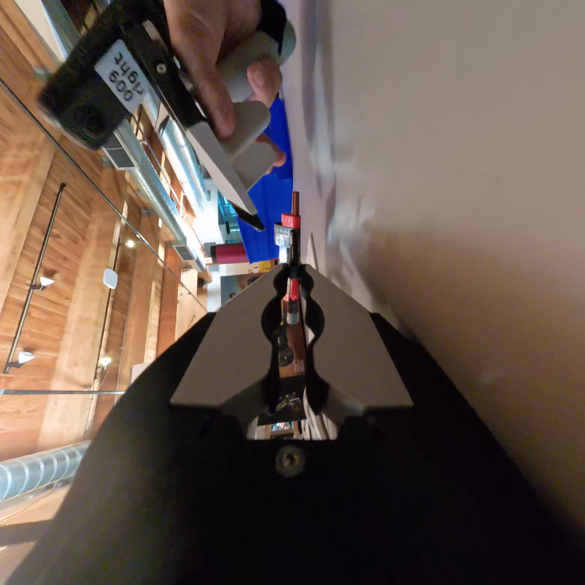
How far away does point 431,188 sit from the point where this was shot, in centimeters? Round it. Approximately 7 centimeters.
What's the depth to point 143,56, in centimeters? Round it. Approximately 15 centimeters.
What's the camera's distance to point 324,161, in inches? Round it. Approximately 7 inches.
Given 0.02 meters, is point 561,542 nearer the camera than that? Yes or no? No.
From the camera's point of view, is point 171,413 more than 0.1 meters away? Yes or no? No.
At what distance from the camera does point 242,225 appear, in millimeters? Approximately 474 millimeters.
